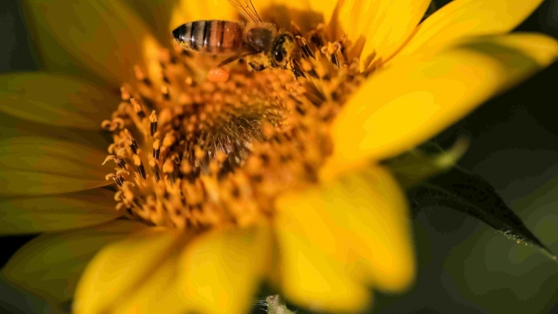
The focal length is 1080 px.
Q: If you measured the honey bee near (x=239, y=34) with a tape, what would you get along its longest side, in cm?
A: 1.4 cm.
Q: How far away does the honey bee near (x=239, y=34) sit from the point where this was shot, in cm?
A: 11.2 cm.
